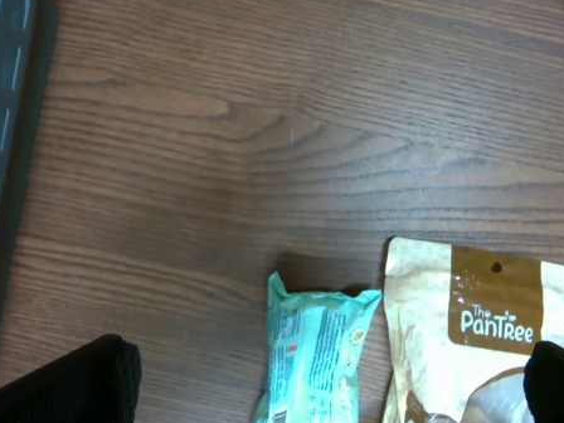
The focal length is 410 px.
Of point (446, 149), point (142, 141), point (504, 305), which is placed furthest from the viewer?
point (142, 141)

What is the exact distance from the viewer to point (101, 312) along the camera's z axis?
12.26 inches

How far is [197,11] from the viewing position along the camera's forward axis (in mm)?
292

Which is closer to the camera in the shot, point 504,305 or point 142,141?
point 504,305

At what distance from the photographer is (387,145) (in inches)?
11.21

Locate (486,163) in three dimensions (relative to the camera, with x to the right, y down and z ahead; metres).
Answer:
(0.147, -0.035, 0.279)

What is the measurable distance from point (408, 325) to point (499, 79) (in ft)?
0.603

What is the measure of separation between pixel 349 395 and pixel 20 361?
241 mm

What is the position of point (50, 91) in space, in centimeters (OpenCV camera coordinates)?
(-16.0, -8.4, 30.5)

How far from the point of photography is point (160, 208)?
0.993 ft

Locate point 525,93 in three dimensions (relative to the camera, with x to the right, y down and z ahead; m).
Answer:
(0.174, -0.084, 0.273)

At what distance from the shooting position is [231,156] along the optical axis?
0.296 m

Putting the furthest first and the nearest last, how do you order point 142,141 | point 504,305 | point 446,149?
1. point 142,141
2. point 446,149
3. point 504,305

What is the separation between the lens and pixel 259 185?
29.5 centimetres

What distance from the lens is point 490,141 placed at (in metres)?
0.277

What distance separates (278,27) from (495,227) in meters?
0.210

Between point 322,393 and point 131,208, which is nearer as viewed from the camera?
point 322,393

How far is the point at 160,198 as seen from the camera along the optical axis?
0.302 m

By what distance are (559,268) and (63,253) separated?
0.359 m

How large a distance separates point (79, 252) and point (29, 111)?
0.333ft

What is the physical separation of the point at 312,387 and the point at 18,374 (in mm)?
218

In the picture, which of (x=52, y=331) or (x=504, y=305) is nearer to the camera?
(x=504, y=305)

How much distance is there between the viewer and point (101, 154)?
0.998 feet
